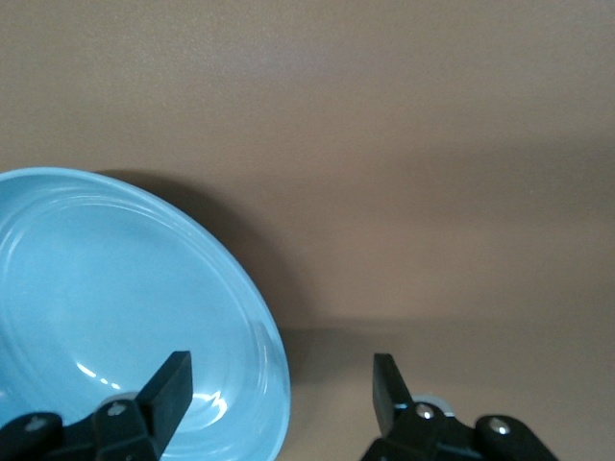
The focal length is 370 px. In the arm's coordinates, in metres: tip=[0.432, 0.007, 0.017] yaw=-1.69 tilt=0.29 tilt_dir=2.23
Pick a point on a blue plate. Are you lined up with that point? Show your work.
Blue plate: at (116, 282)
Going straight down, the gripper lands at: (287, 361)
Gap right in the image ≈ -0.096 m
Gap up in the image ≈ 0.023 m
Image right, in the arm's axes = (cos(yaw), sin(yaw)) = (cos(-1.69), sin(-1.69)) = (-0.119, -0.993)
Image up, in the arm's axes = (-sin(yaw), cos(yaw)) = (0.993, -0.119)
Move = gap right × image right + gap up × image up = -0.096 × (-0.119, -0.993) + 0.023 × (0.993, -0.119) = (0.034, 0.093) m
Target = tip + move = (0.432, 0.007) + (0.034, 0.093) = (0.466, 0.100) m
Length of the move = √(0.034² + 0.093²) = 0.099 m
Lined up (within 0.02 m)? 0.099 ≥ 0.02, so no
